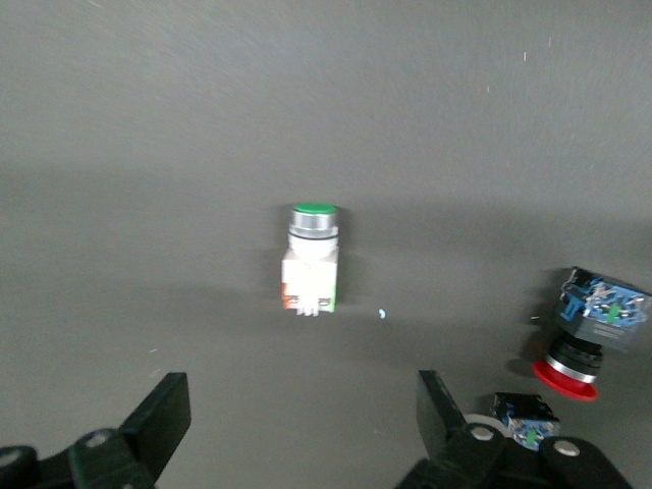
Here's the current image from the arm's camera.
**Tell me the distance between point (x=228, y=337) and point (x=544, y=88). Report lengths in cm. Roughly is fine.**
26

**How far off is point (x=26, y=111) from whoever took this picture? Report lengths in cm. Roughly is fine.**
24

**distance from camera to point (x=44, y=111)? Report lengths in cm. Roughly is fine.**
24

